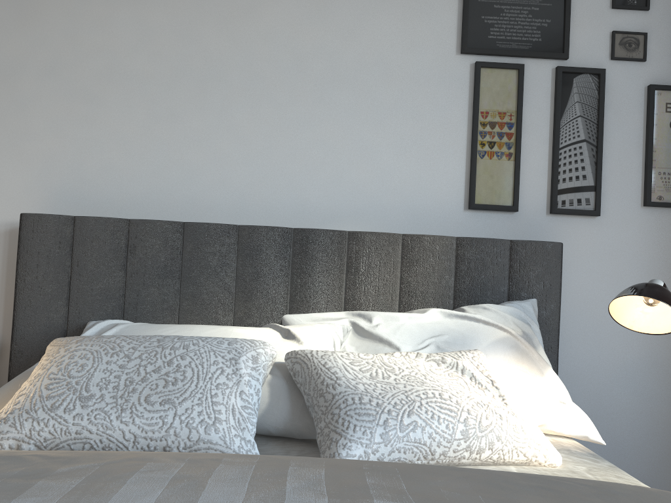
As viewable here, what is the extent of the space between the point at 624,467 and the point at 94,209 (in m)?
1.97

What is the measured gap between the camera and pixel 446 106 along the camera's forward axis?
1976 millimetres

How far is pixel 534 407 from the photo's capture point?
144 cm

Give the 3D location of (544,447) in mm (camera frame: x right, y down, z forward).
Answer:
(426, 377, 1181)

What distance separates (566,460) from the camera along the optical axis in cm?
125

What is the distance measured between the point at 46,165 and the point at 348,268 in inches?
42.5

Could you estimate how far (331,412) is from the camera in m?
1.12

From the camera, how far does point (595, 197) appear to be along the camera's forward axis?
1.96 m

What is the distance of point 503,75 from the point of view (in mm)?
1974

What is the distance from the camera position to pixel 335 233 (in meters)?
1.79

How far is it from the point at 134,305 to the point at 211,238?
31 centimetres

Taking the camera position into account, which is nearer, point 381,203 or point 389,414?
point 389,414

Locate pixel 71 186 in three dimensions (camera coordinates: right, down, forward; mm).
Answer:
(-886, -254, 1947)

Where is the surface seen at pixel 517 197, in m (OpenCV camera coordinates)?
(0.61, -0.22, 1.95)

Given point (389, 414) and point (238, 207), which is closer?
point (389, 414)

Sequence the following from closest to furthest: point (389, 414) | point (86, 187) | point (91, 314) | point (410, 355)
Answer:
point (389, 414) < point (410, 355) < point (91, 314) < point (86, 187)

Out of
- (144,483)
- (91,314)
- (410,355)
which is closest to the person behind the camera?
(144,483)

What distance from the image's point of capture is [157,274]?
177 centimetres

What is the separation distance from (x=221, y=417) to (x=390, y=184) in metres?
1.12

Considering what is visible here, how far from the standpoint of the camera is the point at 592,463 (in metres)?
1.24

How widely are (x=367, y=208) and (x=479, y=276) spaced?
1.43 ft

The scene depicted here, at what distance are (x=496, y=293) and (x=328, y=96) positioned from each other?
0.86 meters

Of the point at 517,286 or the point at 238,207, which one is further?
the point at 238,207
